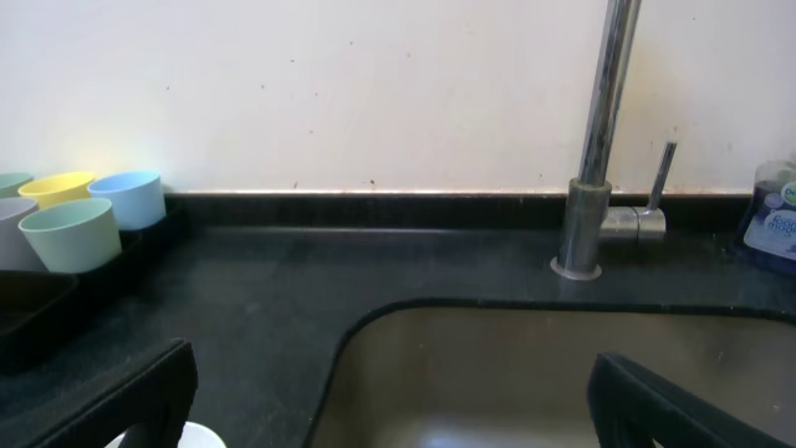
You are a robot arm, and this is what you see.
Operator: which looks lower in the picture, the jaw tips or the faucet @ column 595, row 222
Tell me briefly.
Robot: The jaw tips are lower in the picture.
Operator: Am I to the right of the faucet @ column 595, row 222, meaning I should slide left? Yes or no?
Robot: No
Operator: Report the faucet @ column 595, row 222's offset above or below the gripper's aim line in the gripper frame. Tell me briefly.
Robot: Shift 99 mm down.
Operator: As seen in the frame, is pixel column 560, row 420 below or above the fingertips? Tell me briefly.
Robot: Pixel column 560, row 420 appears below the fingertips in the frame.
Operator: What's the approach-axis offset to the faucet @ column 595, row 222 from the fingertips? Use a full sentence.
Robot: In the gripper's forward direction, the gap from the tips to the faucet @ column 595, row 222 measures 262 mm.
